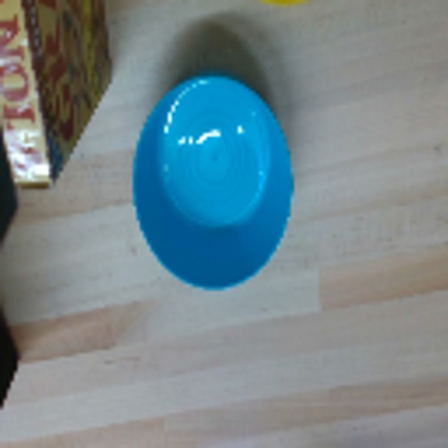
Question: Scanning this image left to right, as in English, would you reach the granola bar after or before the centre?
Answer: before

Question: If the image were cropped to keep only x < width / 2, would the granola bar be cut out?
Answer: no

